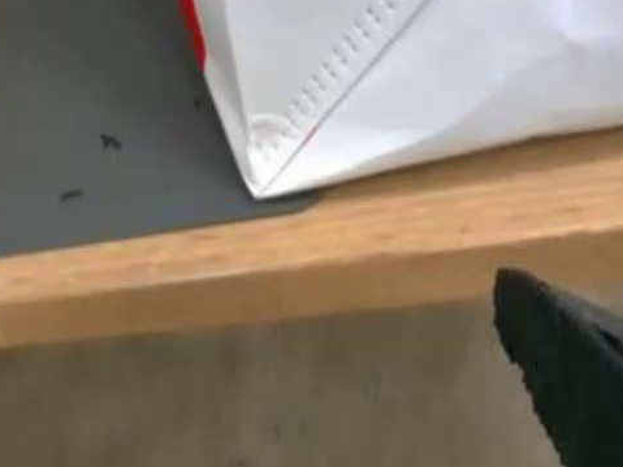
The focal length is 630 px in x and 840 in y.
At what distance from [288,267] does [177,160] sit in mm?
72

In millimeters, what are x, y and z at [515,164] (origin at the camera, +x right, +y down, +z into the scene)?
(70, -17, 240)

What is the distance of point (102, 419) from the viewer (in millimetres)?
1057

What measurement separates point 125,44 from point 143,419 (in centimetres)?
80.8

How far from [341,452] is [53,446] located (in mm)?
493

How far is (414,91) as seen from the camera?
0.220m

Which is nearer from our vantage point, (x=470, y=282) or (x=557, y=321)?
(x=557, y=321)

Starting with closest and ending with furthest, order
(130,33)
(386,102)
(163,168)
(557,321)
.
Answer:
(557,321)
(386,102)
(163,168)
(130,33)

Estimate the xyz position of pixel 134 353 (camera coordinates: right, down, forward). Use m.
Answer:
(-0.331, 0.168, 1.139)

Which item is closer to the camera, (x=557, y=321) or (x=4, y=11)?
(x=557, y=321)

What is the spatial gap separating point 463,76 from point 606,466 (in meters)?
0.129

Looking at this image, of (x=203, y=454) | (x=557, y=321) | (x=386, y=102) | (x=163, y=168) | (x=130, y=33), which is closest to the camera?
(x=557, y=321)

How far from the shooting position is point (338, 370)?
3.585 feet

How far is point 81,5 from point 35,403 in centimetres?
87.4

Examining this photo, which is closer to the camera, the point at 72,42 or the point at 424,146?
the point at 424,146

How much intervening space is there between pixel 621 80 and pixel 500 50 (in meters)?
0.038

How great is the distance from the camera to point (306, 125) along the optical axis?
0.229m

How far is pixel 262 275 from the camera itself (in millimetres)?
232

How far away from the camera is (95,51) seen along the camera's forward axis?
33.9cm

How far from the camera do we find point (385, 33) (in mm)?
208

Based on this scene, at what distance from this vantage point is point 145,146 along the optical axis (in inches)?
11.14

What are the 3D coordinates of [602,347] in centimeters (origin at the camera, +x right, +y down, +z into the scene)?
(4.4, 1.3, 10.6)

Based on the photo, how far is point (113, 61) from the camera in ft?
1.081
